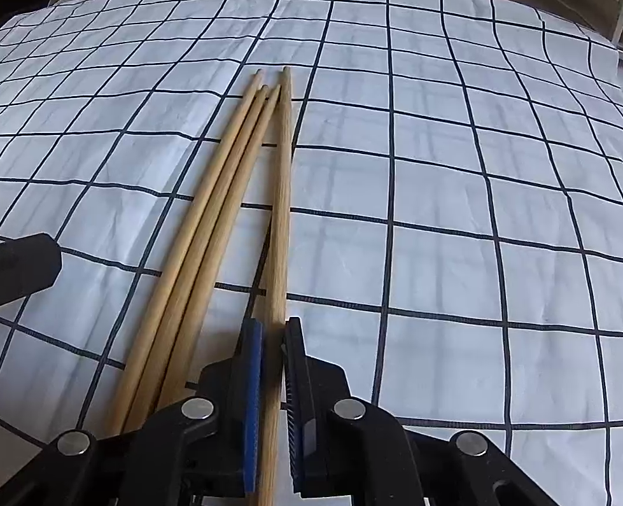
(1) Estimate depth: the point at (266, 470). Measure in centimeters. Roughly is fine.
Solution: The depth is 10 cm.
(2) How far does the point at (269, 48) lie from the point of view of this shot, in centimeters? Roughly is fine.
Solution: Maybe 24 cm.
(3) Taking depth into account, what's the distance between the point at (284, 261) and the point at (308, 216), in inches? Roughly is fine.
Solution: Somewhere around 1 in.
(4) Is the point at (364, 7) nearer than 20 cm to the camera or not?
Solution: No
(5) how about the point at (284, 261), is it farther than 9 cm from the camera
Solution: Yes
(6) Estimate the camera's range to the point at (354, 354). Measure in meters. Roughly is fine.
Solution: About 0.13 m from the camera.
